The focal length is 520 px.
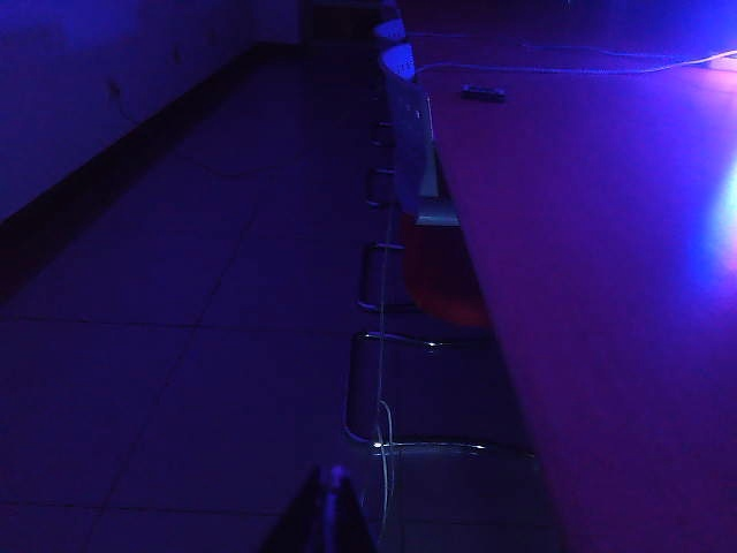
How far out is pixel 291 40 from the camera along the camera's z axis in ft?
18.524

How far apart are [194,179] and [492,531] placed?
2168 millimetres

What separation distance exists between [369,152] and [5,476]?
2347 millimetres

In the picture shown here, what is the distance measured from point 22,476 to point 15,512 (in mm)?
93

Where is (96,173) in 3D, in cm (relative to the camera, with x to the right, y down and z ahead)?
(-136.2, -50.5, 253.9)

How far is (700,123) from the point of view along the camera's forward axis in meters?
0.884

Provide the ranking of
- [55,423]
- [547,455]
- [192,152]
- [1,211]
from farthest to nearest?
1. [192,152]
2. [1,211]
3. [55,423]
4. [547,455]

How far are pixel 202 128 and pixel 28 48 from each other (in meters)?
1.287

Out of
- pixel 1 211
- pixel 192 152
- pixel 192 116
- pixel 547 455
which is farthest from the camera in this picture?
pixel 192 116

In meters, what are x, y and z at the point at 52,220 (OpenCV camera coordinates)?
(-1.357, -0.239, 2.188)

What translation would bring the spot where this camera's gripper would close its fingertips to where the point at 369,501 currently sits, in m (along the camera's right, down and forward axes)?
(-0.011, 0.449, 1.046)

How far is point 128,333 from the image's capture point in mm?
1584

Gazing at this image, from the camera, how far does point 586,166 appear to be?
67.9 centimetres

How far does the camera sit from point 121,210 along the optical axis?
90.54 inches

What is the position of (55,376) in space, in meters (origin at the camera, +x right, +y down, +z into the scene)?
(-0.872, 0.266, 1.421)

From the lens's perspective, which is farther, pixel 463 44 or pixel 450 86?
pixel 463 44

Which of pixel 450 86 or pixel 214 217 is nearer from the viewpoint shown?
pixel 450 86

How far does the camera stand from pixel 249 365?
4.878ft

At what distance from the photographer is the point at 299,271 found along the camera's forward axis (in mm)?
1922

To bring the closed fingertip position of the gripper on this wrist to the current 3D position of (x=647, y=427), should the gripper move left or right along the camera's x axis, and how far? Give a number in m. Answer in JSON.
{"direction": "right", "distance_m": 0.161}

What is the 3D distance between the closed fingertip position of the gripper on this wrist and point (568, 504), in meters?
0.203

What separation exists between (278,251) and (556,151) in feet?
4.798

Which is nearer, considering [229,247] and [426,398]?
[426,398]

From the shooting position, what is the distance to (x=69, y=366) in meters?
1.454

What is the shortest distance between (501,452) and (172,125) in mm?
2951

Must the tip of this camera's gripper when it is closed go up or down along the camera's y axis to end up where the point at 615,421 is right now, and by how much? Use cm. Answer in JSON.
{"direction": "down", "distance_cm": 4.4}

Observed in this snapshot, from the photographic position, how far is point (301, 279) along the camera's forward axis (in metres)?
1.876
